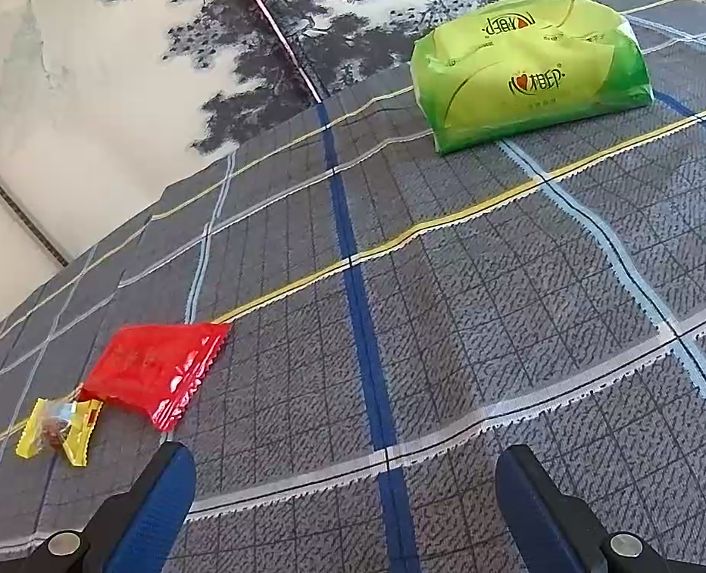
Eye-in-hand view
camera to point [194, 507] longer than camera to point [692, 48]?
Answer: nope
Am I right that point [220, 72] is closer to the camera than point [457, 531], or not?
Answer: nope
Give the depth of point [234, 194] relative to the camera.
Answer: The distance from the camera to point [234, 194] is 14.8 in.
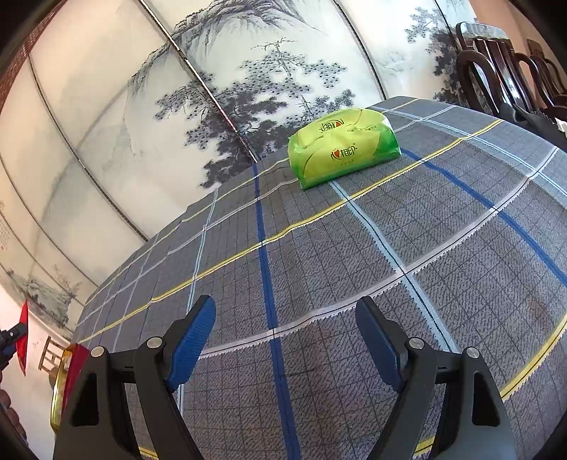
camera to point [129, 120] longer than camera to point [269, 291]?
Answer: yep
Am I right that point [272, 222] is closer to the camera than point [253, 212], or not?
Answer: yep
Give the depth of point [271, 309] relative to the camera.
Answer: The distance from the camera to point [271, 309] is 6.7 in.
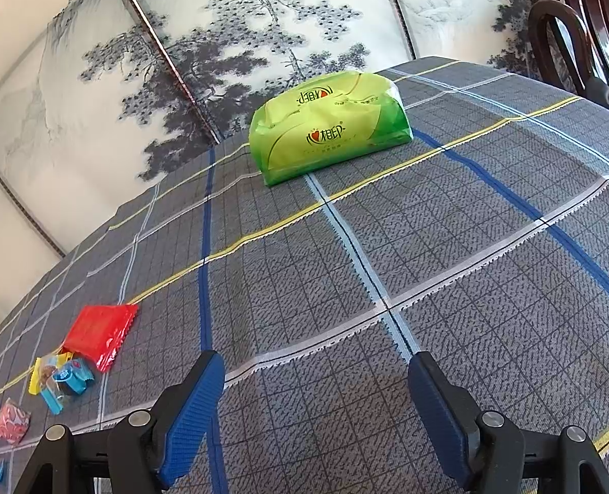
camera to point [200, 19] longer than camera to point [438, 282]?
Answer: yep
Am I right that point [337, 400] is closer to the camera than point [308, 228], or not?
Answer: yep
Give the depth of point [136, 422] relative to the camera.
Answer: The distance from the camera to point [136, 422] is 2.5 in.
